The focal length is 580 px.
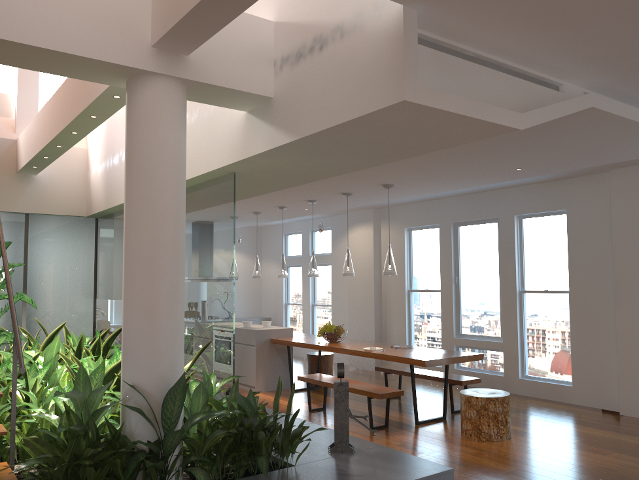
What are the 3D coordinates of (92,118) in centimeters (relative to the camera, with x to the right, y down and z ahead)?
(-172, -92, 442)

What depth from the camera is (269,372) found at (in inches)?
311

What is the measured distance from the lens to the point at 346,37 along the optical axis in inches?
117

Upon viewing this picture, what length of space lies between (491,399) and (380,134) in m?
3.17

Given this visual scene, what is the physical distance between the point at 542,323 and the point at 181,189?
5643 millimetres

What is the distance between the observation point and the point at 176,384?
2865 millimetres

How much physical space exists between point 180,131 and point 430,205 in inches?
243

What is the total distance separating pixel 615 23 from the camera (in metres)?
2.83

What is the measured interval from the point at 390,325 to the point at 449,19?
7.17 metres

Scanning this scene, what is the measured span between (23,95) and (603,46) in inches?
241

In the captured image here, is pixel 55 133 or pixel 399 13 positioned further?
pixel 55 133

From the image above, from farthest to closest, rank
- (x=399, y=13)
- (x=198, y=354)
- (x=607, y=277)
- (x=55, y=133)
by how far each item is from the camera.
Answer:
1. (x=607, y=277)
2. (x=55, y=133)
3. (x=198, y=354)
4. (x=399, y=13)

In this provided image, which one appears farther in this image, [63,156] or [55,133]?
[63,156]

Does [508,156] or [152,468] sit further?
[508,156]

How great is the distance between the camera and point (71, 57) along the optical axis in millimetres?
2893

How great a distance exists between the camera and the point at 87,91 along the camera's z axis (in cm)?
413

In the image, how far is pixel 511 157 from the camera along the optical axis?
5003 mm

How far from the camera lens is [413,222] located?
9.17 meters

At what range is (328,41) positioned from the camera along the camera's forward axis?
310 centimetres

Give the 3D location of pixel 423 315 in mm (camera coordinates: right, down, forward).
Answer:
(1619, 1171, 9008)

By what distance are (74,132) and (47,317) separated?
283 centimetres

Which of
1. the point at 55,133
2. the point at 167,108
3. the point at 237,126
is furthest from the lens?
the point at 55,133

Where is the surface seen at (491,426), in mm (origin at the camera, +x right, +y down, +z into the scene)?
(1571, 1702, 5276)
